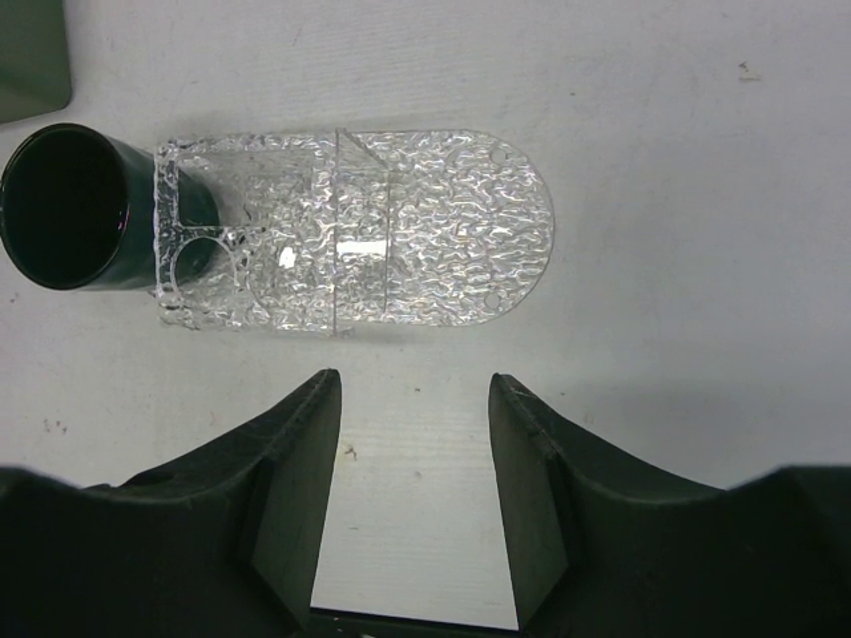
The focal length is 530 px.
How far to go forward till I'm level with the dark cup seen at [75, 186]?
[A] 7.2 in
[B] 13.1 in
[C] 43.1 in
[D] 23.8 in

A

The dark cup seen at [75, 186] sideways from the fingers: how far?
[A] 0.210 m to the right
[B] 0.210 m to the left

B

